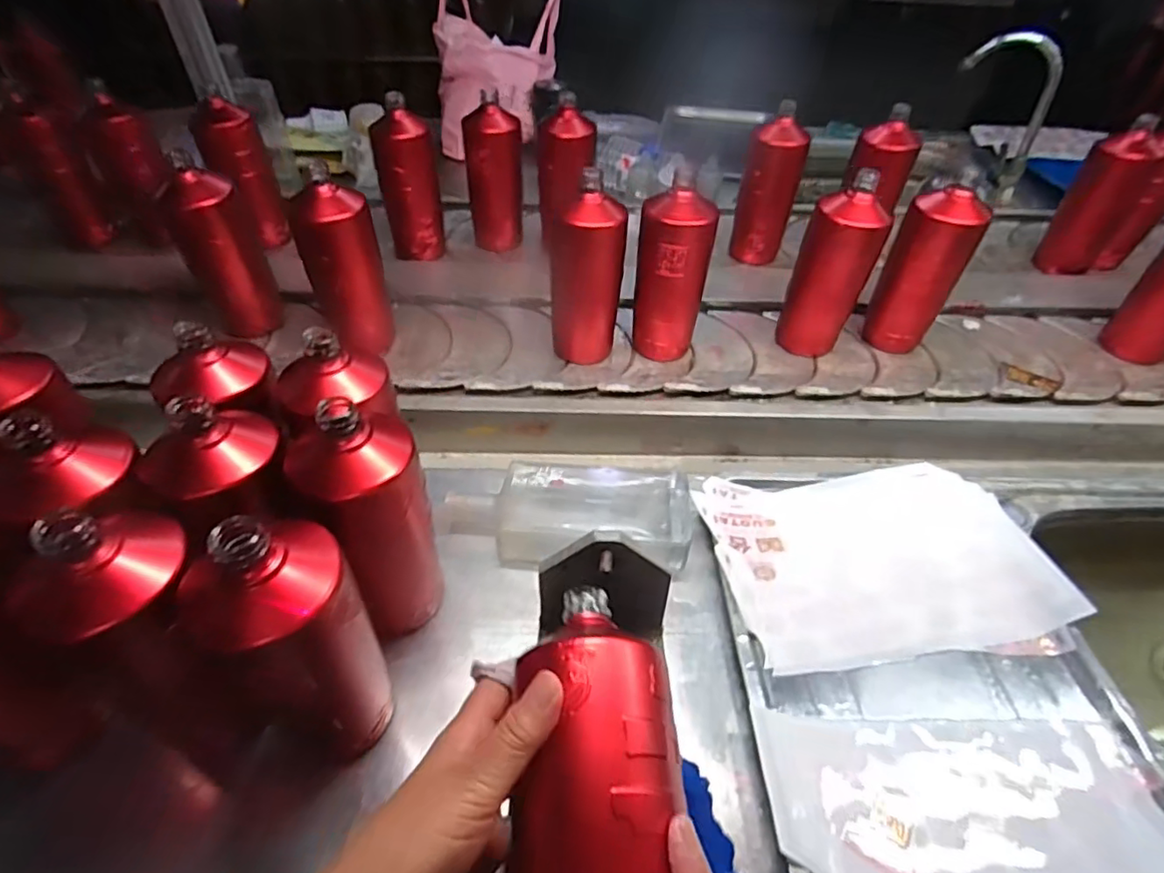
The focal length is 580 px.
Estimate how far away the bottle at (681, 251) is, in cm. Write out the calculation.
Edge pixels: (688, 165), (655, 361)
Actual span ≈ 22.9 cm
Span in pixels = √((688 − 655)² + (361 − 165)²) = 199 px
Distance from the camera = focal length × actual span ÷ span in pixels = 580 × 22.9 ÷ 199 = 66.7 cm
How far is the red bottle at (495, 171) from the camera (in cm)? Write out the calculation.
Edge pixels: (486, 91), (498, 253)
Actual span ≈ 24.0 cm
Span in pixels = √((498 − 486)² + (253 − 91)²) = 162 px
Distance from the camera = focal length × actual span ÷ span in pixels = 580 × 24.0 ÷ 162 = 85.9 cm
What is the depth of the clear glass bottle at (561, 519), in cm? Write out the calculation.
Edge pixels: (438, 518), (694, 526)
Actual span ≈ 24.1 cm
Span in pixels = √((694 − 438)² + (526 − 518)²) = 256 px
Distance from the camera = focal length × actual span ÷ span in pixels = 580 × 24.1 ÷ 256 = 54.6 cm
